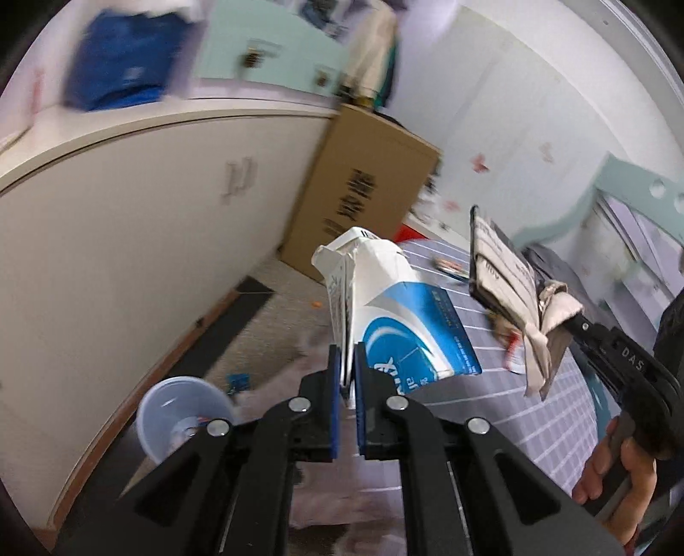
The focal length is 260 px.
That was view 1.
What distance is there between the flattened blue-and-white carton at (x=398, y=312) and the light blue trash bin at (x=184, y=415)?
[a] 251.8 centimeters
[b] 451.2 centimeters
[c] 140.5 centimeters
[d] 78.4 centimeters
d

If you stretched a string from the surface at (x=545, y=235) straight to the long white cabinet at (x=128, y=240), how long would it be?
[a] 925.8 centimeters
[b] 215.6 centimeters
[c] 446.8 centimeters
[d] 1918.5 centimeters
b

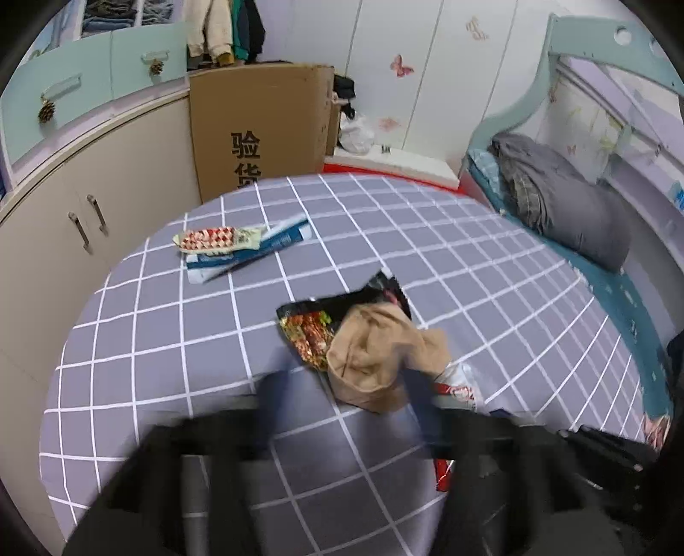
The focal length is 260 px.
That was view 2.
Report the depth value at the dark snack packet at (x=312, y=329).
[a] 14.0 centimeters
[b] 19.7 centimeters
a

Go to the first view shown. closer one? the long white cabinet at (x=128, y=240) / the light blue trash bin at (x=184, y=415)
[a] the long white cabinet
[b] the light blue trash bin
a

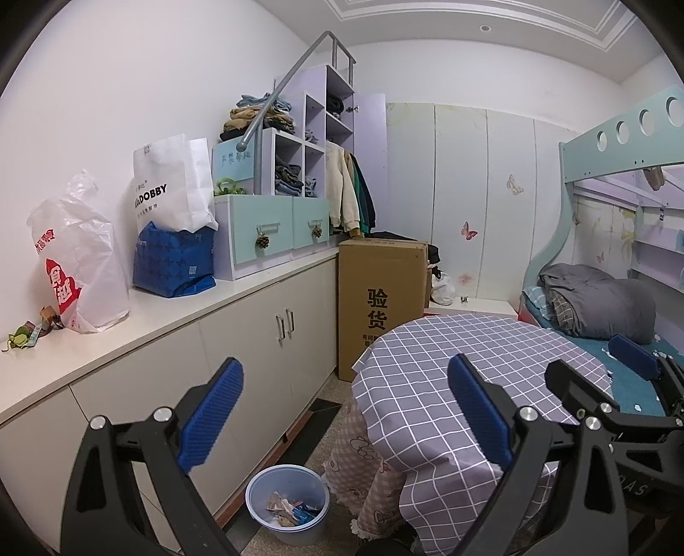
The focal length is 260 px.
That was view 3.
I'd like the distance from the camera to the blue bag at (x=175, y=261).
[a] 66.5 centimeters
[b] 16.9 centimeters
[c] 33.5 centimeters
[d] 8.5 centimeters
a

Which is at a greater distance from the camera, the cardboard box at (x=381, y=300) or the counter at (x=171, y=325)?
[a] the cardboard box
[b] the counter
a

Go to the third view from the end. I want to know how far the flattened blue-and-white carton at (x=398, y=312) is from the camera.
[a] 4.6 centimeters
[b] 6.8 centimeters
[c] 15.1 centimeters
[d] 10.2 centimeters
c

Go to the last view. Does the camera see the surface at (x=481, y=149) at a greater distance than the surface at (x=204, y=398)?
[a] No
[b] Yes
b

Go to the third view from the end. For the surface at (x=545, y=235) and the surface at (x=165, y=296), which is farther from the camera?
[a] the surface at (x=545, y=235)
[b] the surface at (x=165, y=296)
a

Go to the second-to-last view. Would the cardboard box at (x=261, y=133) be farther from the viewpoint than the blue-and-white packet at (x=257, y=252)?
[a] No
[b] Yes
b

